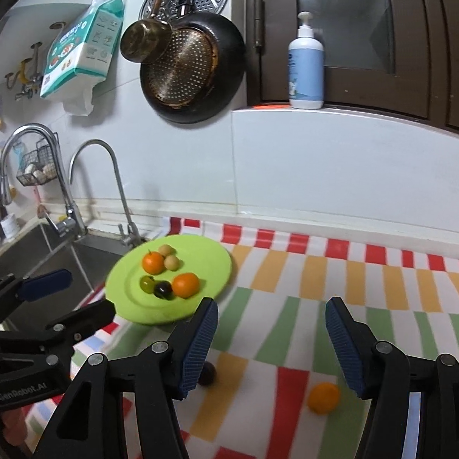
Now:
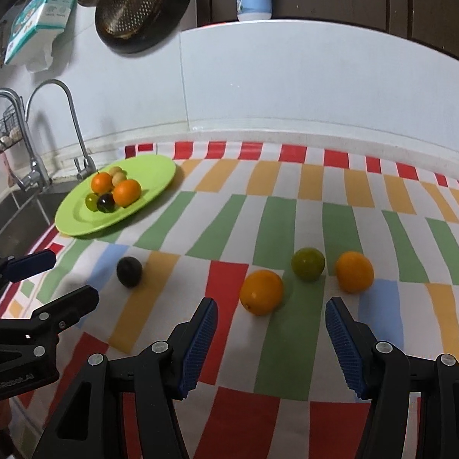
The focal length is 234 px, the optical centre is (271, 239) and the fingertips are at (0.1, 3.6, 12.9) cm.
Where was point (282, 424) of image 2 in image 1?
out of view
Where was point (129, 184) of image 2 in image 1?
[189, 278]
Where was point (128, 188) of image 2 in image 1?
[189, 282]
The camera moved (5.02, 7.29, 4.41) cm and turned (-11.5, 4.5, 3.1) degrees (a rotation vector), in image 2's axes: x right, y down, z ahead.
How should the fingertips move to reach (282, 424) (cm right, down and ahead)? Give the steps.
Same point in image 1: out of view, so can't triangulate
Depth: about 11.3 cm
Right of the camera: about 0.7 cm
Down from the camera: about 11.6 cm
Offset = (right, down, depth) - fingertips = (0.7, 11.6, 11.3) - (0.1, 3.6, 12.9) = (0.6, 8.0, -1.6) cm
Would closing now pinch that exact spot? no
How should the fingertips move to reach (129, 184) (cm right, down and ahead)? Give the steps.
Same point in image 1: (189, 278)
Lens distortion: too large to triangulate
Depth: about 26.0 cm
Right of the camera: about -18.7 cm
Down from the camera: about -7.2 cm
Offset = (right, down, depth) - fingertips = (-18.7, -7.2, 26.0) - (0.1, 3.6, 12.9) = (-18.8, -10.8, 13.1) cm
Would closing now pinch that exact spot? no
